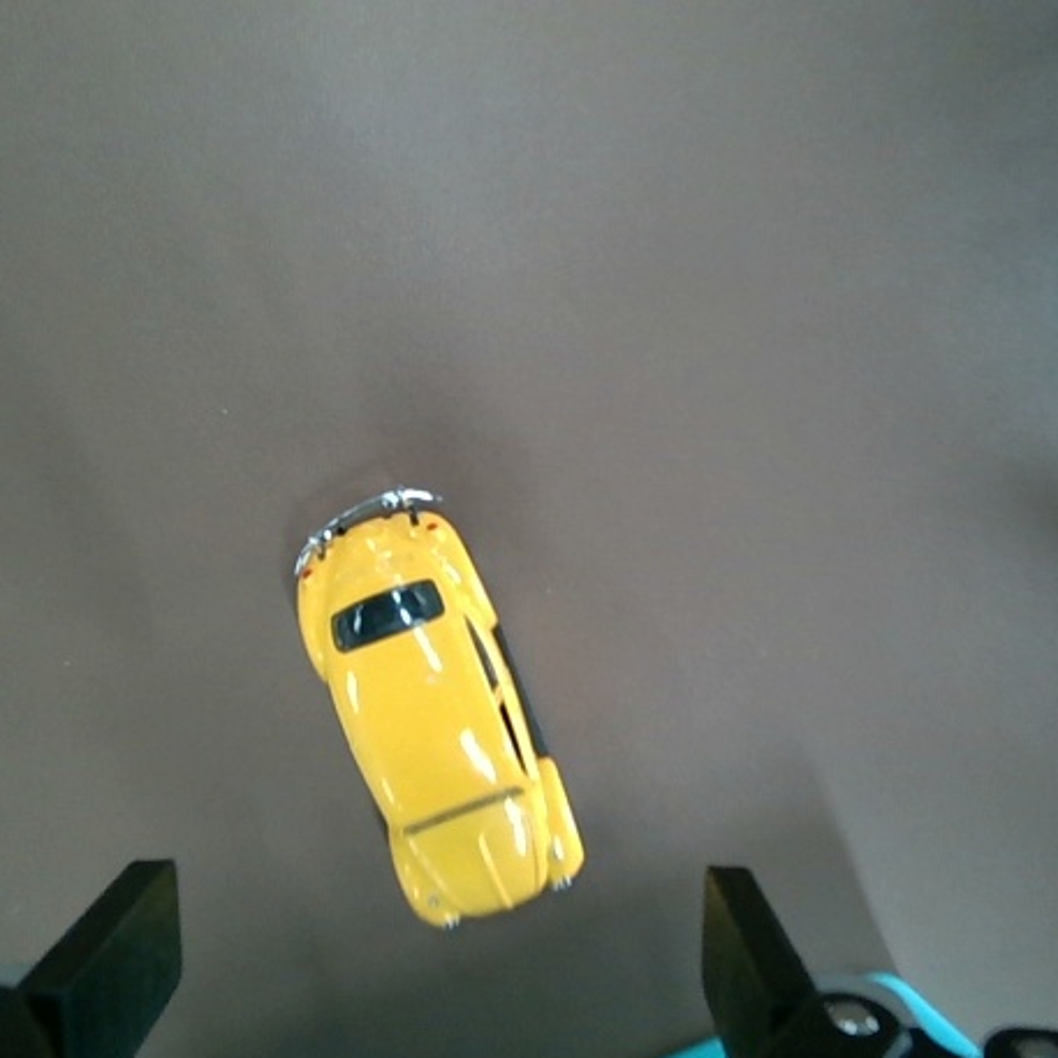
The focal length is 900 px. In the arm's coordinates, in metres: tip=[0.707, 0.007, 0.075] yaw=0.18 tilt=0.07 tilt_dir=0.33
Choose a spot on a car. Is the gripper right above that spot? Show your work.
Car: at (434, 721)
Where the gripper would land: (445, 789)
Offset right in the image ≈ -0.002 m
Offset up in the image ≈ 0.017 m
Image right, in the arm's axes = (cos(yaw), sin(yaw)) = (cos(0.18), sin(0.18)) = (0.984, 0.179)
Image up, in the arm's axes = (-sin(yaw), cos(yaw)) = (-0.179, 0.984)
Move = offset right × image right + offset up × image up = -0.002 × (0.984, 0.179) + 0.017 × (-0.179, 0.984) = (-0.005, 0.016) m
Goal = tip + move = (0.707, 0.007) + (-0.005, 0.016) = (0.702, 0.023) m
Length of the move = √((-0.005)² + 0.016²) = 0.017 m
Lined up (within 0.02 m)? 0.017 < 0.02, so yes
